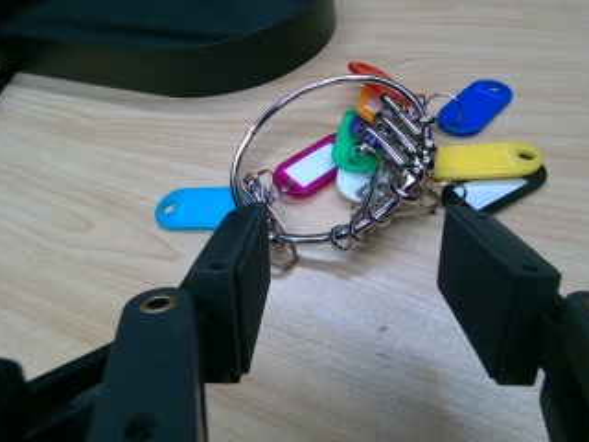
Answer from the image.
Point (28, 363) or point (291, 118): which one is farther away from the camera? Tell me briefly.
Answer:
Point (291, 118).
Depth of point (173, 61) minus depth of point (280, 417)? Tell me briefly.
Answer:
by 3.9 inches
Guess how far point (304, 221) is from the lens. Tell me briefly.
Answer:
Roughly 6.4 inches from the viewpoint.
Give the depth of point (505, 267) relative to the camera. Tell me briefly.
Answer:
Maybe 2.8 inches.
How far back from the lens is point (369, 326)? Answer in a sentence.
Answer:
It's roughly 5.2 inches from the lens.
